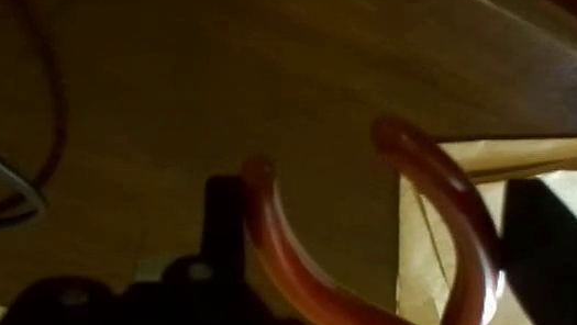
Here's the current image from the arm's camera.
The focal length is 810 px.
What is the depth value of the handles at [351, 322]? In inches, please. Around 6.7 inches.
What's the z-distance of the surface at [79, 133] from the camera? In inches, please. Around 11.0 inches.
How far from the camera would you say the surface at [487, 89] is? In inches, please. Around 10.1 inches.
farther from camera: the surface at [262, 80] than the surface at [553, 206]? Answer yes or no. Yes.
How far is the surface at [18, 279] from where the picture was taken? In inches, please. Around 14.4 inches.
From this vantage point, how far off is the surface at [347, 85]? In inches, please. Around 10.1 inches.
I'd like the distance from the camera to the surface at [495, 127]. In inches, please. Around 10.6 inches.
